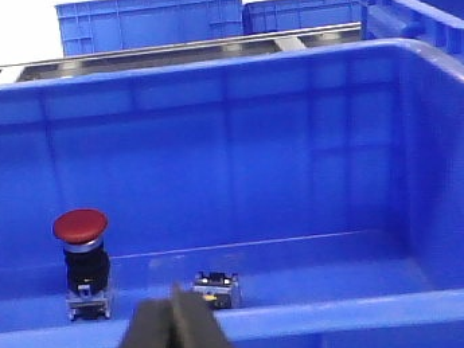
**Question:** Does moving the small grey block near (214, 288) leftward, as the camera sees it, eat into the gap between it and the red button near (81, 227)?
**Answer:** yes

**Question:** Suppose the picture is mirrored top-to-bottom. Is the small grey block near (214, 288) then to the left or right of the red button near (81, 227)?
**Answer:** right

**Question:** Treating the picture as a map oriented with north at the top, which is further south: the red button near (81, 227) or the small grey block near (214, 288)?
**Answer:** the small grey block

